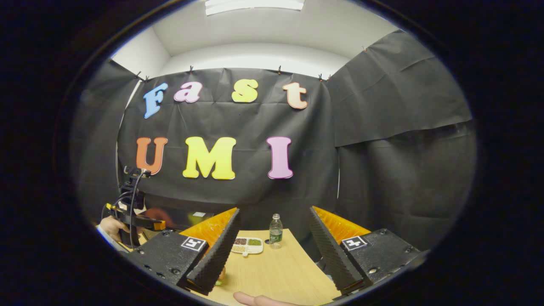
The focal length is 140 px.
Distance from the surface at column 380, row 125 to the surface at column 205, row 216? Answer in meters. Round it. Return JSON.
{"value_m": 1.04}

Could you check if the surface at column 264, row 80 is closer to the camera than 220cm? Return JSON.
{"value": true}

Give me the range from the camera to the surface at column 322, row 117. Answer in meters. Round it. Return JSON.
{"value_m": 1.02}

